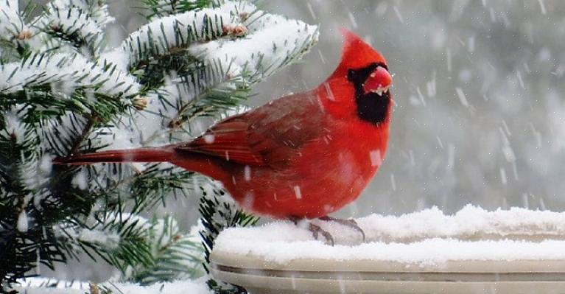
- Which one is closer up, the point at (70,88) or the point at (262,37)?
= point at (70,88)
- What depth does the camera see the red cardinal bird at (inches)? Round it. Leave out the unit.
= 30
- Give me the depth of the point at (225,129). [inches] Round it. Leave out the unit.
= 30
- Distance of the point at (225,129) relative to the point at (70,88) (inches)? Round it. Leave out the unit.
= 7
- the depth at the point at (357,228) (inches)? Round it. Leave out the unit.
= 27
